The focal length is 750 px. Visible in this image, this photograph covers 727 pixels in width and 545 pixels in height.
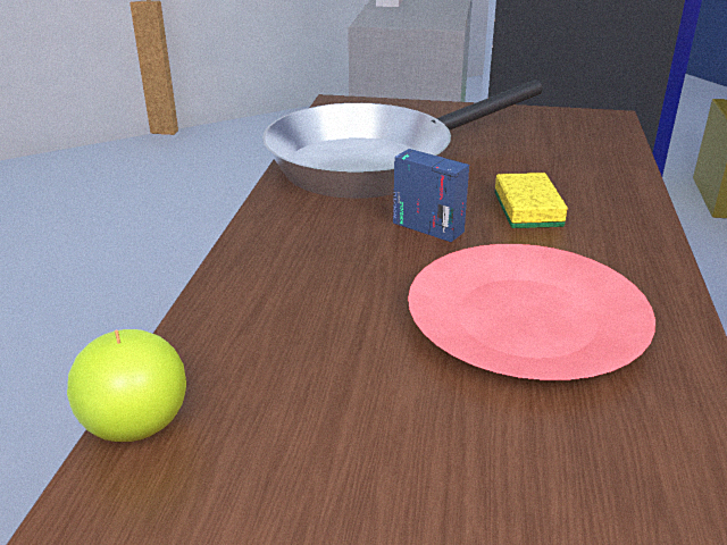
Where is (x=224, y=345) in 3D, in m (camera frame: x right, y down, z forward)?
(-0.121, 0.064, 0.654)

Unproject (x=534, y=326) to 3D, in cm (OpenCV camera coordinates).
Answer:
(15.3, 4.8, 67.1)

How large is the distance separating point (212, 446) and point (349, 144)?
584 millimetres

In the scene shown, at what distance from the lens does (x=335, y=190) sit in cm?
89.5

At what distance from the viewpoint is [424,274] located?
2.364 ft

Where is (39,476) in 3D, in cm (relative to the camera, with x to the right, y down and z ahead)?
(-77.0, 48.4, 178.4)

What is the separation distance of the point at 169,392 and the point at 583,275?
411 millimetres

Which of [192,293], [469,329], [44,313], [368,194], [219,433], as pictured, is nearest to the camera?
[219,433]

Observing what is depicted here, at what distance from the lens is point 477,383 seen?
611mm

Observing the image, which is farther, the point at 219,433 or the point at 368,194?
the point at 368,194

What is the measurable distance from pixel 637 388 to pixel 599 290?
130 millimetres

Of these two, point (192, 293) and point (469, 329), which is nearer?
point (469, 329)

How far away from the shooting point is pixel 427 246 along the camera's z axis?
803 millimetres

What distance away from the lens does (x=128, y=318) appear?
234.1 cm

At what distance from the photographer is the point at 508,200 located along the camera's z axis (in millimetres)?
846

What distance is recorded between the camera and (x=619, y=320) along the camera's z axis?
0.667m

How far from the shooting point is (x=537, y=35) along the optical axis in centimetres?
227.5

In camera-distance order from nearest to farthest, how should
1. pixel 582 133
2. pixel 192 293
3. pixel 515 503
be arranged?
pixel 515 503
pixel 192 293
pixel 582 133

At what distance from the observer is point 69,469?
531mm

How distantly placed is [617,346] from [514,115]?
0.603 m

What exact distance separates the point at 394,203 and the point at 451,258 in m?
0.119

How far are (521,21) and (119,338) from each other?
2017mm

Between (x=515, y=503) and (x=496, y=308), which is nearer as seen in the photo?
(x=515, y=503)
